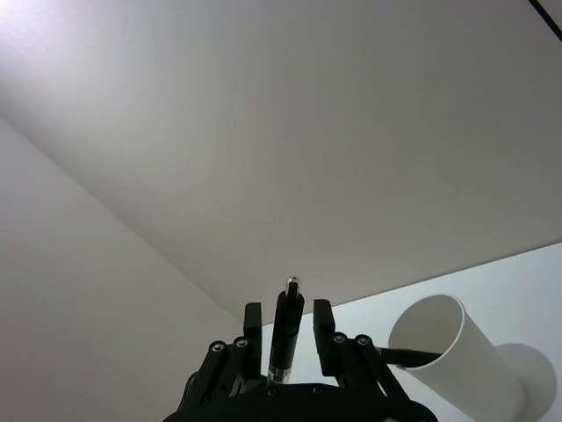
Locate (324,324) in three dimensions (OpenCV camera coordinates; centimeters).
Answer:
(2.1, 5.1, 15.6)

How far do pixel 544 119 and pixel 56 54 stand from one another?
2.568 ft

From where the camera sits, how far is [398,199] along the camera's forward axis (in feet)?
1.645

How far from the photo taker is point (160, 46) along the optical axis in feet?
1.717

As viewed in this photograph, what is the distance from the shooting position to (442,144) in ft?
1.371

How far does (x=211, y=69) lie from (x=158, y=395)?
79.3 cm

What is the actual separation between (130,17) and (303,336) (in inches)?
26.45

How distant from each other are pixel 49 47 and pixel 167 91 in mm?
277

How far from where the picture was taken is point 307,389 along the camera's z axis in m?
0.110

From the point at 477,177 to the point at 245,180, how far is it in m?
0.371

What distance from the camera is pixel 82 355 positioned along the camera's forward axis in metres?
0.815

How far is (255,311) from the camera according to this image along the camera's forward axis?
0.163 m

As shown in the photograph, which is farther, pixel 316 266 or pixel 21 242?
pixel 21 242

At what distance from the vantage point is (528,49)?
1.047ft

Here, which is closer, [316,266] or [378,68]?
[378,68]

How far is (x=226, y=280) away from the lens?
37.12 inches

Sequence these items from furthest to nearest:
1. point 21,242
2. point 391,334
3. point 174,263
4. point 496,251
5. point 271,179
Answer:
1. point 174,263
2. point 21,242
3. point 271,179
4. point 496,251
5. point 391,334

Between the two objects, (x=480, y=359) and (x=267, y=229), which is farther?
(x=267, y=229)

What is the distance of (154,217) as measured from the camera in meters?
0.905

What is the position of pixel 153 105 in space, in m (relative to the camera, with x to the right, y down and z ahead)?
(-0.224, -0.190, 0.617)

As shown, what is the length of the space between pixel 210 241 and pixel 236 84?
437 millimetres

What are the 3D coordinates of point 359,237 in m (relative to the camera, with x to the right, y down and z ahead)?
(0.138, 0.045, 0.591)

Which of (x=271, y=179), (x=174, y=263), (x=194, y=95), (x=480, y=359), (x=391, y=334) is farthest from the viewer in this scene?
(x=174, y=263)
